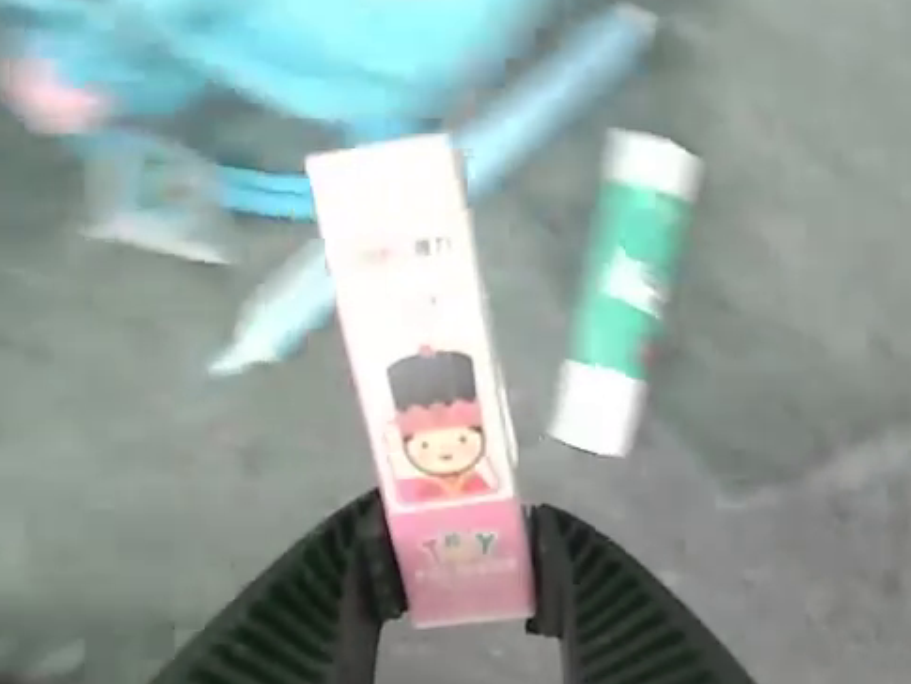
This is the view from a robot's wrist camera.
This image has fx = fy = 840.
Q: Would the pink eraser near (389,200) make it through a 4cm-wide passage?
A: yes
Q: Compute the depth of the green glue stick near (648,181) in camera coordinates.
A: That's 22.4cm.
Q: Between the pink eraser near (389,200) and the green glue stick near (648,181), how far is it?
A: I get 13.3cm.
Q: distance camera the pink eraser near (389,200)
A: 10.4cm, roughly.
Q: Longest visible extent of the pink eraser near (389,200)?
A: 6.8cm.
